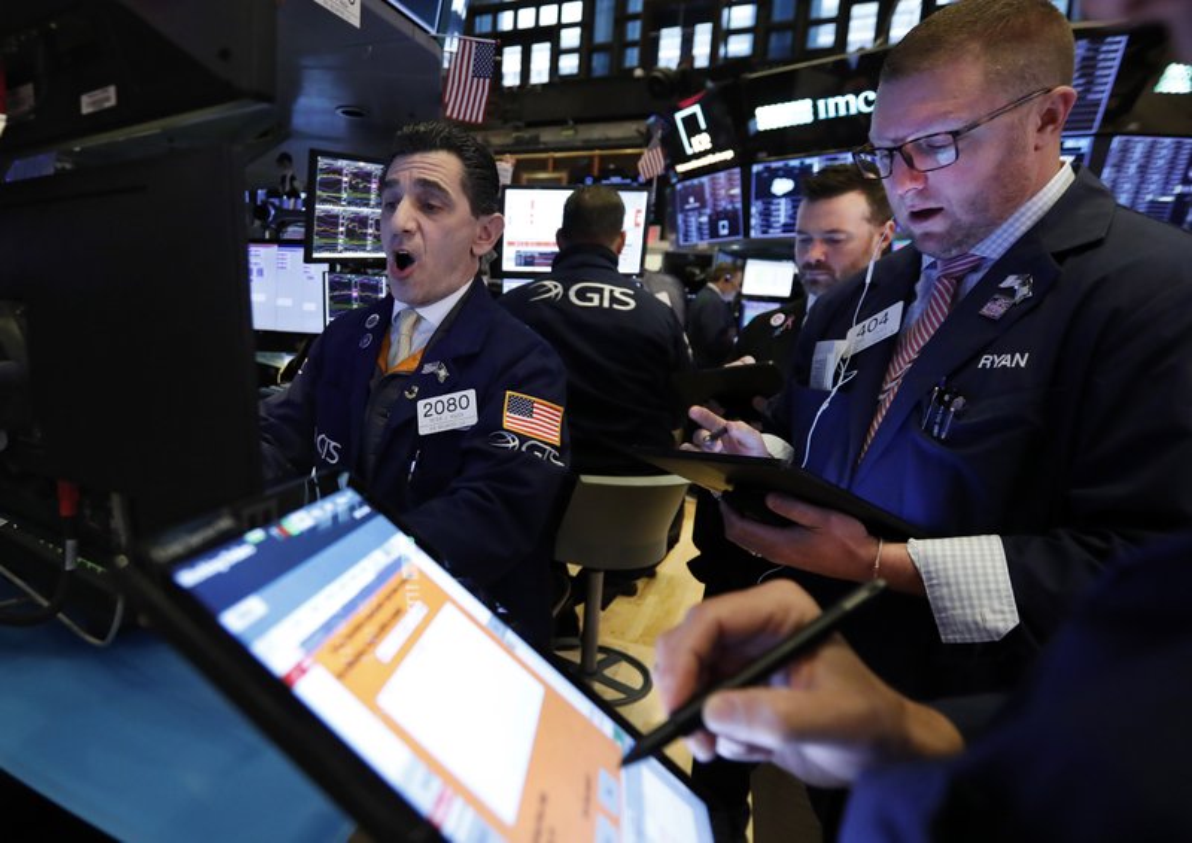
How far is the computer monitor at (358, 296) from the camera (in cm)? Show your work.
Opposite edges: (324, 294), (386, 294)
True span ≈ 26.1 cm
Span in pixels = 386 − 324 = 62 px
Focal length ≈ 650 px
Distance = focal length × true span ÷ span in pixels = 650 × 26.1 ÷ 62 = 273.6 cm
